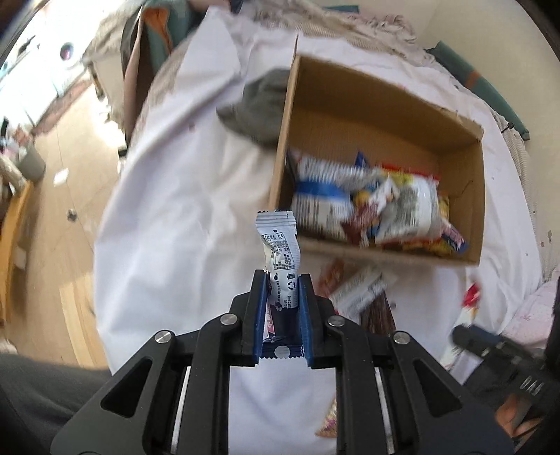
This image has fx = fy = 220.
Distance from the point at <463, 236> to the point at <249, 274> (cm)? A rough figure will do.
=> roughly 30 cm
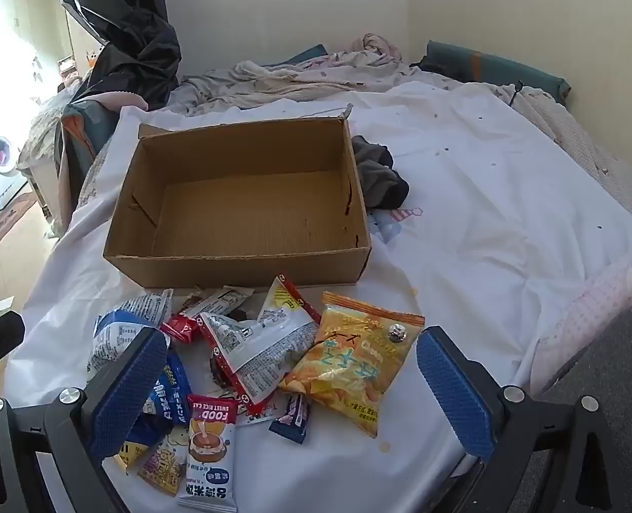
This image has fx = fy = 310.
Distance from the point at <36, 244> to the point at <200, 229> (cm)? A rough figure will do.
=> roughly 162 cm
